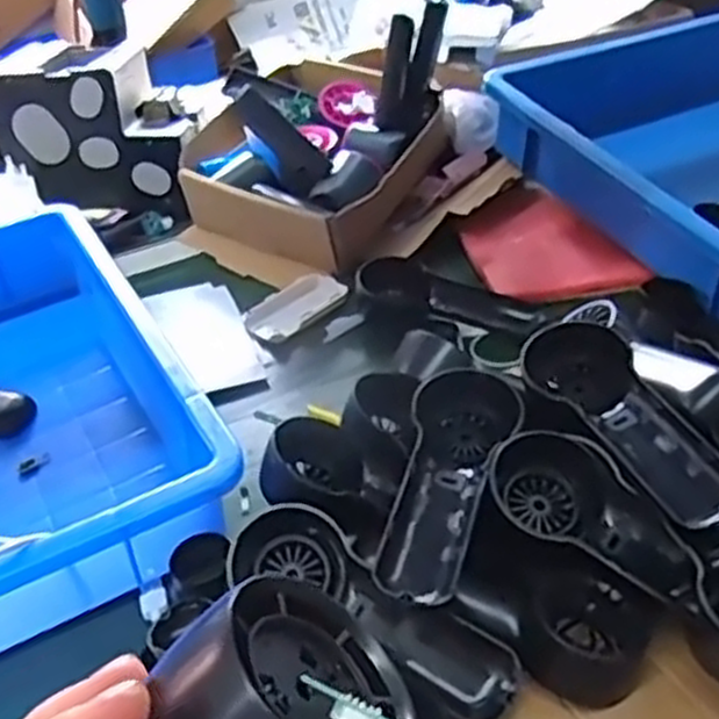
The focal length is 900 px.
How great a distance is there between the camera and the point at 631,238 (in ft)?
2.41

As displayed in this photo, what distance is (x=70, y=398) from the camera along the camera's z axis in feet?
2.19

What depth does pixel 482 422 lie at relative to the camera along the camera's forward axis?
53.6 cm

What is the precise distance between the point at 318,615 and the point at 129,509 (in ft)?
0.85

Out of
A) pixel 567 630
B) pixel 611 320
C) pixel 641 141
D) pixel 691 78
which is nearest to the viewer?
pixel 567 630

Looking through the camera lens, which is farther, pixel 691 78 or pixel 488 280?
pixel 691 78

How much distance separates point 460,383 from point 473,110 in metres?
0.42

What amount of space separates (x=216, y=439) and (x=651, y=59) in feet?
2.92

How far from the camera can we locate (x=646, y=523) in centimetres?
47.0

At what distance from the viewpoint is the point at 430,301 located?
723 millimetres

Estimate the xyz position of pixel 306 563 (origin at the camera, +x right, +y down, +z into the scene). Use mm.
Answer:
(-29, 109, 484)

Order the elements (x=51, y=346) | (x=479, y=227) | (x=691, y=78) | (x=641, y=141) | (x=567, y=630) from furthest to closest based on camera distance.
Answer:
1. (x=691, y=78)
2. (x=641, y=141)
3. (x=479, y=227)
4. (x=51, y=346)
5. (x=567, y=630)

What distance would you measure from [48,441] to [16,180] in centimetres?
28.2

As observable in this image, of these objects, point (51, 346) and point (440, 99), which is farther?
point (440, 99)

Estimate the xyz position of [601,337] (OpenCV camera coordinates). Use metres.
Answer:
(0.144, -0.014, 0.544)

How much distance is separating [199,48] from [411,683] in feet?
8.57

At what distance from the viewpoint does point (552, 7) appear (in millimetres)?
1094

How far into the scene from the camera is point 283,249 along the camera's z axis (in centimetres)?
79.5

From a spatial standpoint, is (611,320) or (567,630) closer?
(567,630)

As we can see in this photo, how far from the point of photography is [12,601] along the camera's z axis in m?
0.50

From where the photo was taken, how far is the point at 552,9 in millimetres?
1093

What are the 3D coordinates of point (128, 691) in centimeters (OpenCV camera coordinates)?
(-5.0, 7.1, 19.4)

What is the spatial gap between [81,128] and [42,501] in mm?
409
